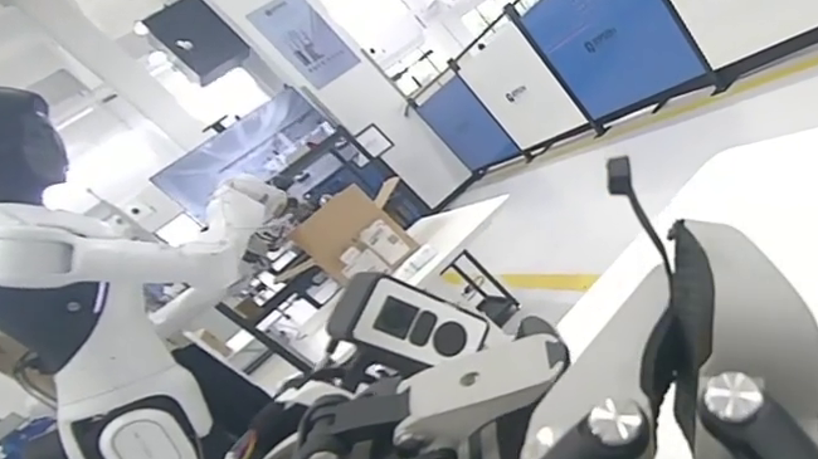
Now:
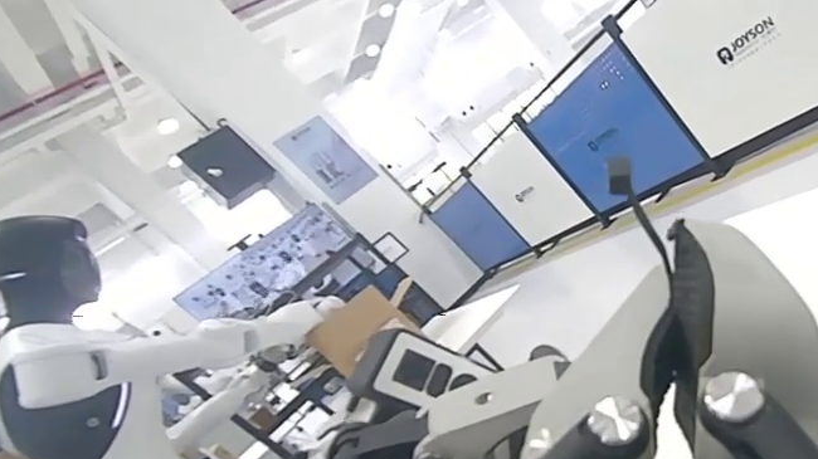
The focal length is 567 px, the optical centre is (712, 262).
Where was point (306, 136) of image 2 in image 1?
[281, 11]
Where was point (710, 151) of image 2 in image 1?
[713, 62]
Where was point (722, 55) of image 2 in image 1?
out of view
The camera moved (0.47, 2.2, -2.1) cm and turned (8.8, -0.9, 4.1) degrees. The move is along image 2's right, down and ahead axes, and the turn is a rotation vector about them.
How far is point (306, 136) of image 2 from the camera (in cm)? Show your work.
In image 1: (281, 11)
Lens distortion: small
Without the rotation = (281, 11) rotated by (-8.8, 0.9, -4.1) degrees = (303, 140)
Shift in y = 140 - 136 = 4 px, too small to triangulate
Depth ≈ 351.0 cm
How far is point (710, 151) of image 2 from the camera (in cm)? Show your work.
In image 1: (713, 62)
Lens distortion: small
Without the rotation = (713, 62) rotated by (-8.8, 0.9, -4.1) degrees = (711, 156)
Shift in y = 156 - 151 = 5 px, too small to triangulate
Depth ≈ 321.6 cm
